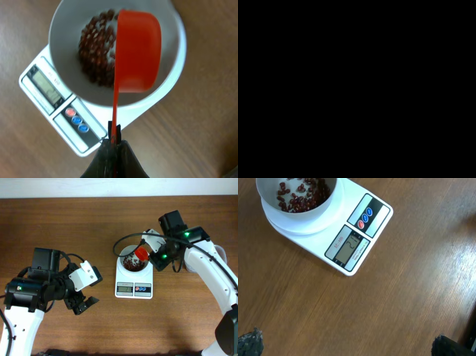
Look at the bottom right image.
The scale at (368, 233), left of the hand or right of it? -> That's right.
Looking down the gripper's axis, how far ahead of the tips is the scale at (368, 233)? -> Estimated 260 millimeters.
